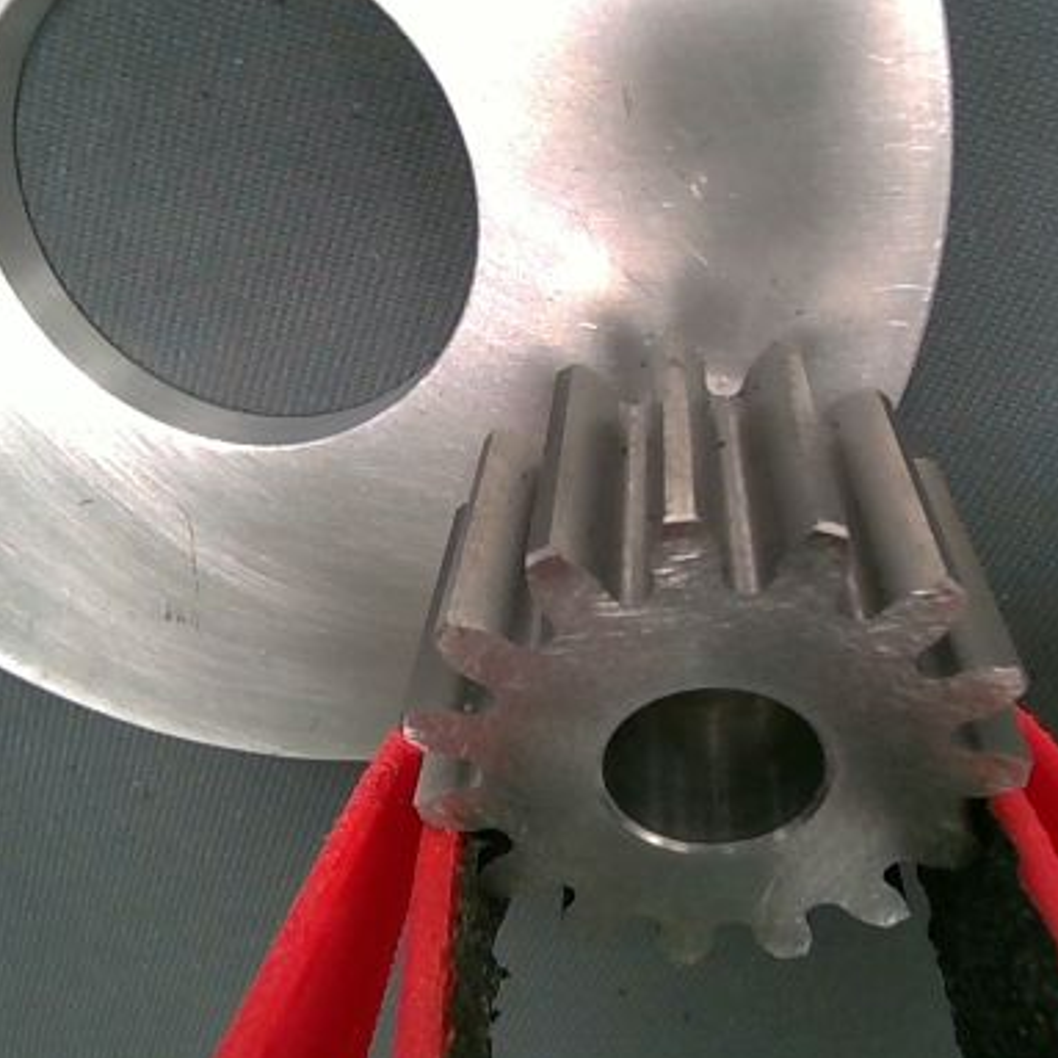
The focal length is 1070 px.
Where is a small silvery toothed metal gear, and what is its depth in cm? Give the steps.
Position in the image: (722, 680)
Edges: (412, 690), (1003, 628)
Size in the image = √((1003 − 412)² + (690 − 628)²) = 594 px
Real size ≈ 3.9 cm
Distance from the camera = focal length × real size ÷ size in the image = 1070 × 3.9 ÷ 594 = 7.0 cm
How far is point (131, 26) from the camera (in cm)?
9.9
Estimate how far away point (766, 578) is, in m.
0.066
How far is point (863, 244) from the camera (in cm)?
9.7
